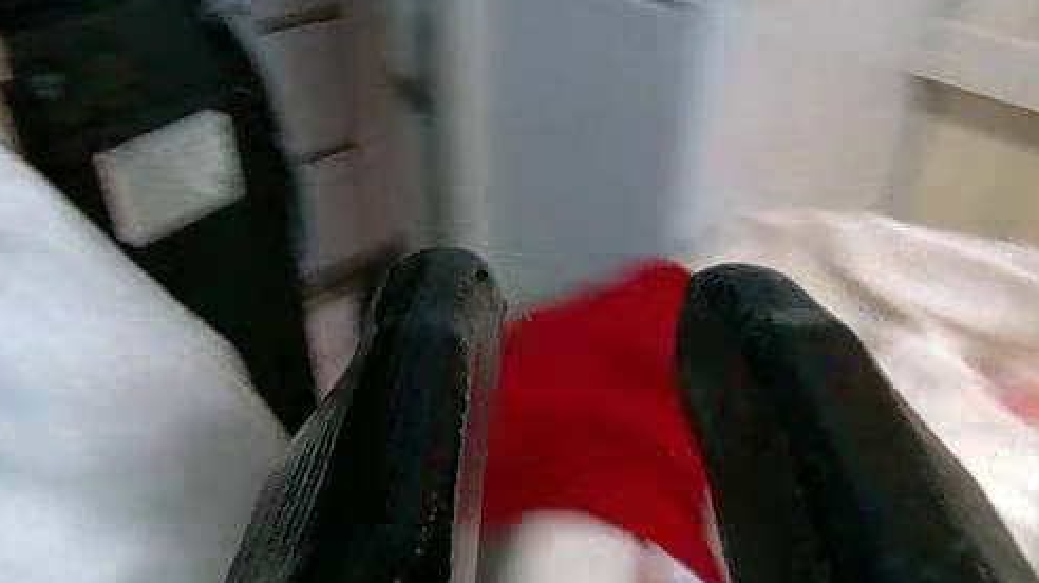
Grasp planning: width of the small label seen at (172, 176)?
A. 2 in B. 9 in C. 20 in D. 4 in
A
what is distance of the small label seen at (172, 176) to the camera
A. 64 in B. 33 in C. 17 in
C
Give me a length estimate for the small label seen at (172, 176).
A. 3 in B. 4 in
A
